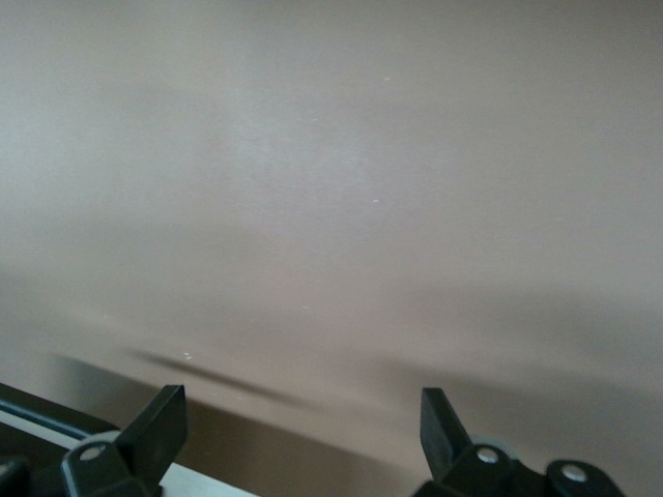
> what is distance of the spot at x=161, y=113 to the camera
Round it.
35 cm.
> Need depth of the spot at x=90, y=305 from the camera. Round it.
39 cm.
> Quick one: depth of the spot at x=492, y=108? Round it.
28 cm.
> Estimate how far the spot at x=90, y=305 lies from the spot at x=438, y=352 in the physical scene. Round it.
33 cm.
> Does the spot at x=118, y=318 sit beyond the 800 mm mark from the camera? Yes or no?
No.
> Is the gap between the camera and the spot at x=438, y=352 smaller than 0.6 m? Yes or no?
Yes.
